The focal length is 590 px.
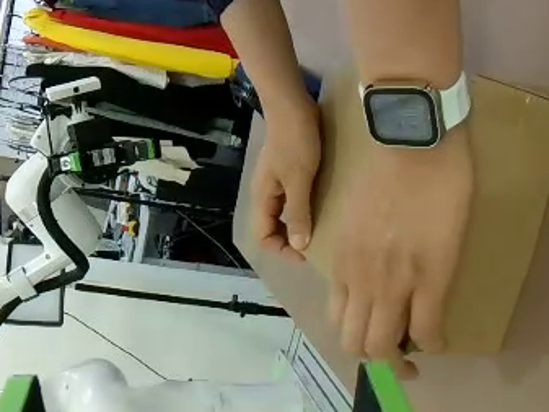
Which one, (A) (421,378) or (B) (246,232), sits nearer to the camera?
(A) (421,378)

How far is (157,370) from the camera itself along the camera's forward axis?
1204 millimetres

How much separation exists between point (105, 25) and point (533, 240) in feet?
5.61

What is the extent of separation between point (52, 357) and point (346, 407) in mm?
629

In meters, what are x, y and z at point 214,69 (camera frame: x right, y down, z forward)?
(-0.189, -0.444, 1.875)

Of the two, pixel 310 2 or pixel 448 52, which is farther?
pixel 310 2

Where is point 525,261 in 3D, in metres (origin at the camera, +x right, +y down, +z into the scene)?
(0.176, 0.038, 0.388)

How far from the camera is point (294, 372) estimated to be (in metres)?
1.03

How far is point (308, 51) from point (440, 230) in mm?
547

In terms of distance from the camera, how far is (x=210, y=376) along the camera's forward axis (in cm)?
124.8

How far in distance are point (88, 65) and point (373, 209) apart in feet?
5.44

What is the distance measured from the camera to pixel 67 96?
769 millimetres

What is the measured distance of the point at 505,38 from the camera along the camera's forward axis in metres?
0.44

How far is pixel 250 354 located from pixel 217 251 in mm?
2250

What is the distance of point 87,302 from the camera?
1186 mm

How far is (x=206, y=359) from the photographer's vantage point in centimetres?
125.5

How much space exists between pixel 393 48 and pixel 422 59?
0.02 metres

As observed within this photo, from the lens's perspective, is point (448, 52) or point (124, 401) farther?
point (124, 401)

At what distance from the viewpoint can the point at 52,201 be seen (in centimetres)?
80.2

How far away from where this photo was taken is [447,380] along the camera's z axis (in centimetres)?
45.3

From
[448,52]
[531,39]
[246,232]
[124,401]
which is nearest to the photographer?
[448,52]

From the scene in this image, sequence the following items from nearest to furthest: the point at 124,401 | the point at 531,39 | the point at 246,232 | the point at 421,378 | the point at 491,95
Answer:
the point at 491,95 < the point at 531,39 < the point at 421,378 < the point at 124,401 < the point at 246,232

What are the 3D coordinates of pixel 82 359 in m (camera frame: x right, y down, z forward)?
(-0.392, 0.320, 1.150)
